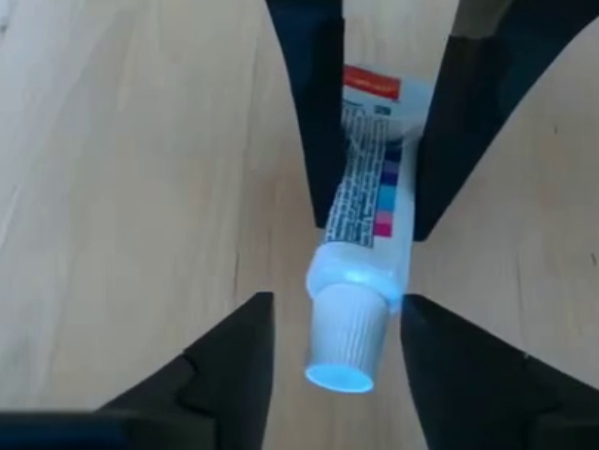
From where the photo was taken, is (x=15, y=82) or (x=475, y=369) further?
(x=15, y=82)

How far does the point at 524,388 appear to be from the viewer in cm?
6.4

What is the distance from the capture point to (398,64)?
17.2 cm

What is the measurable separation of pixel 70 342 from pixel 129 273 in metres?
0.024

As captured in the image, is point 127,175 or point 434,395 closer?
point 434,395

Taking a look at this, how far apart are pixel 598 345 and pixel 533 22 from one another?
3.51 inches

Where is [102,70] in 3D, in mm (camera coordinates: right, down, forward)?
(-70, -55, 170)

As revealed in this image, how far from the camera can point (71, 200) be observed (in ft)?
0.486

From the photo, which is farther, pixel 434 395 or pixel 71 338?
pixel 71 338

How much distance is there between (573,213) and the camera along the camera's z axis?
148 millimetres

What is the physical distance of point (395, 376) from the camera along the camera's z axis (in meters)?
0.127

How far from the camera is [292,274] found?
5.45 inches

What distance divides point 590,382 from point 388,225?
0.237ft

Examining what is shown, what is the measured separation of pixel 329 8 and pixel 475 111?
3.9 centimetres

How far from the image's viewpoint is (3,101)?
0.164 meters

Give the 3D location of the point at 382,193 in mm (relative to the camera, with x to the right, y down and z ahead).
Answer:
(20, -8, 117)

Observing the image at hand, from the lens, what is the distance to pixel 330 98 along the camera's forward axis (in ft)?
0.347

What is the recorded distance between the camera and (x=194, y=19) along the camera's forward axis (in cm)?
18.0

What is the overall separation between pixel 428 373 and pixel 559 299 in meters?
0.069

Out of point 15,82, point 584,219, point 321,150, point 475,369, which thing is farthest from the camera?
point 15,82

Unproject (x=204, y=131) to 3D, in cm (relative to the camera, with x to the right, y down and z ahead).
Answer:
(-3.1, -3.1, 15.9)

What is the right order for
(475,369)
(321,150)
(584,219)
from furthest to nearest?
(584,219) → (321,150) → (475,369)

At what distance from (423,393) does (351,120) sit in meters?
0.073
